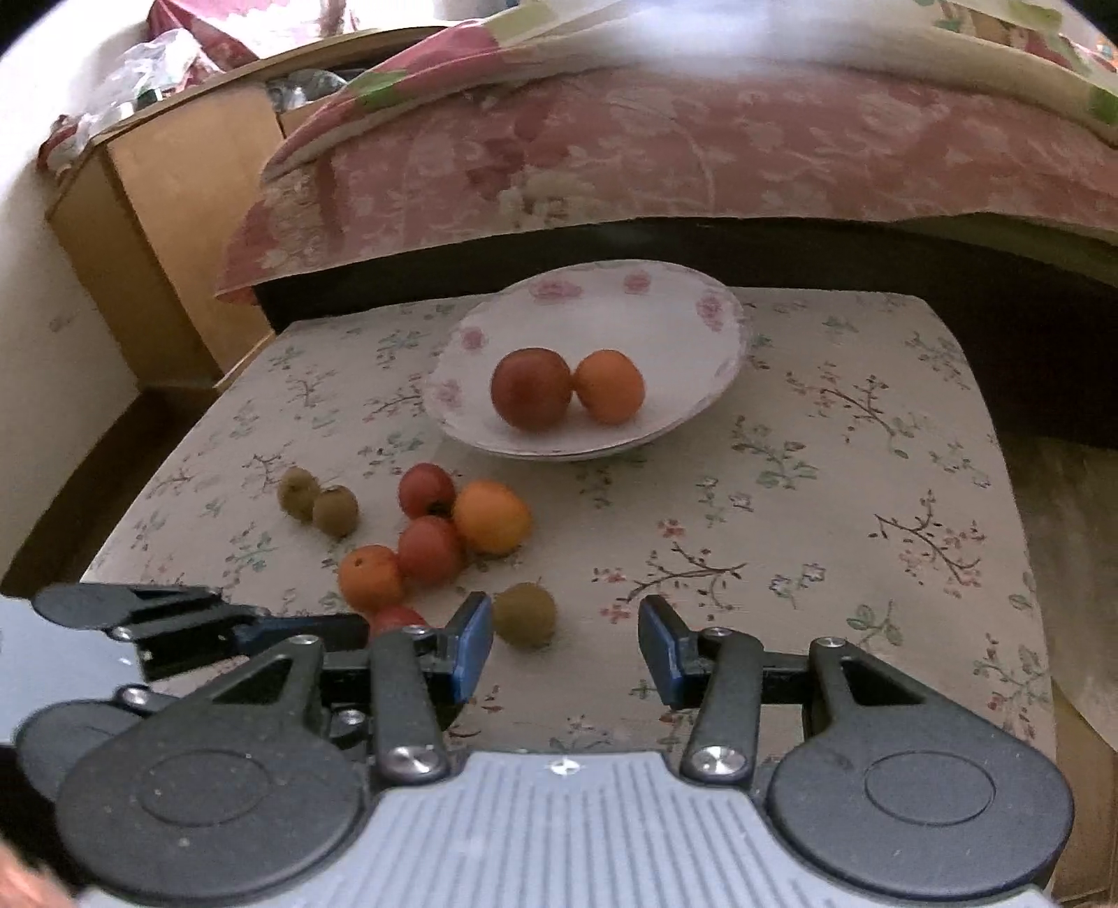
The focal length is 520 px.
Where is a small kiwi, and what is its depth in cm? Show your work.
Location: (526, 614)
Opposite edges: (523, 582), (526, 649)
Size in the image = sqrt((526 - 523)^2 + (649 - 582)^2) = 67 px
Real size: about 2.6 cm
Depth = focal length * real size / size in the image = 520 * 2.6 / 67 = 20.2 cm
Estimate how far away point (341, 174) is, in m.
0.37
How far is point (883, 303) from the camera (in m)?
0.28
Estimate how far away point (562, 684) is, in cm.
18.4
